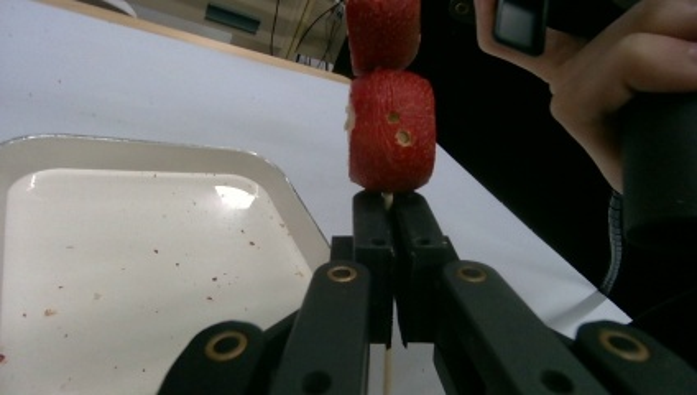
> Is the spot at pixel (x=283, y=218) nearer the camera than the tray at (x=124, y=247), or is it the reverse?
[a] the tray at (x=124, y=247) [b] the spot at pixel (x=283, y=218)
a
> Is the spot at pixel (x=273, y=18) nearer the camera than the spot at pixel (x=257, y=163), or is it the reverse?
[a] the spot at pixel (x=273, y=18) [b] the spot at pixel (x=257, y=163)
b
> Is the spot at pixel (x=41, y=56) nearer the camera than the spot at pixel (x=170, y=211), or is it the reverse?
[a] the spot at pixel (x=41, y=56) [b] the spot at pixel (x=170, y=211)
b
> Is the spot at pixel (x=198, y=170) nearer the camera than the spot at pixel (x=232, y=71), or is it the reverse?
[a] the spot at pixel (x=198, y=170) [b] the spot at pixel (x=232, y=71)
a
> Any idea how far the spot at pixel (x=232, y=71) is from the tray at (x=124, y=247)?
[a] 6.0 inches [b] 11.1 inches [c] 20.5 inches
b
